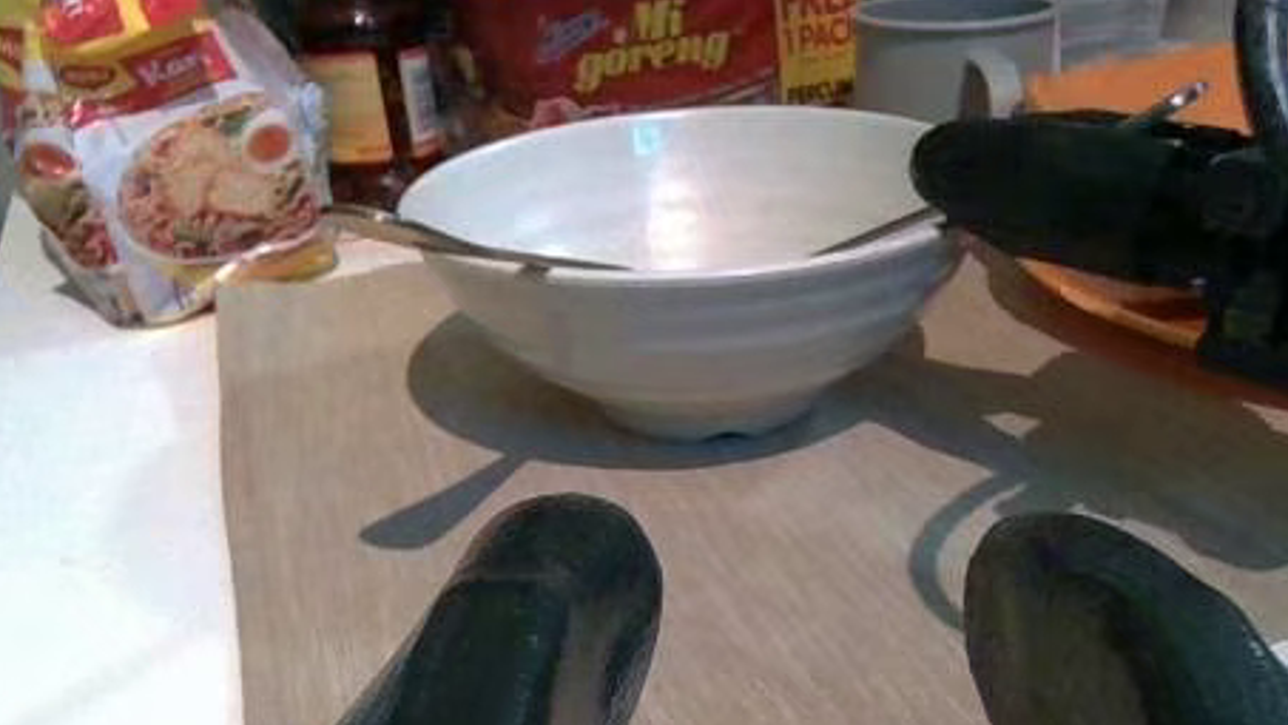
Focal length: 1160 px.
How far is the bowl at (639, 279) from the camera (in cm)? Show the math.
Actual size ≈ 12.4 cm
Edge pixels: (452, 300), (958, 244)
Apparent size = √((958 − 452)² + (300 − 244)²) = 509 px
Depth = focal length × actual size / apparent size = 1160 × 12.4 / 509 = 28.3 cm
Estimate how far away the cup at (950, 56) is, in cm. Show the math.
Actual size ≈ 7.7 cm
Edge pixels: (857, 56), (1056, 56)
Apparent size = 1056 − 857 = 199 px
Depth = focal length × actual size / apparent size = 1160 × 7.7 / 199 = 44.9 cm
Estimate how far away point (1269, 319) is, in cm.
20.8
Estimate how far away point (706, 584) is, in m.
0.26
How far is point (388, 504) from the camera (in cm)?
29.9
